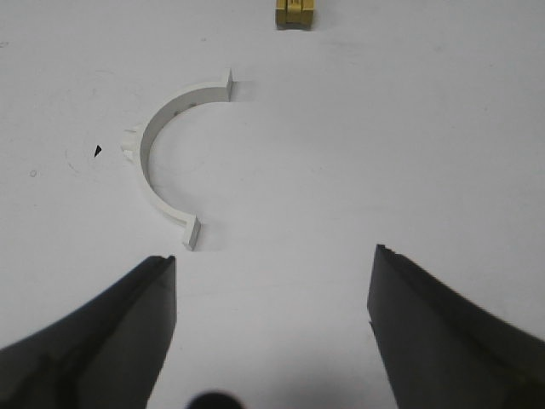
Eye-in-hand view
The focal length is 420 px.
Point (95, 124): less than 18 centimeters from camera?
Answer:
nope
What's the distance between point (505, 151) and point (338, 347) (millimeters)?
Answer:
about 203 millimeters
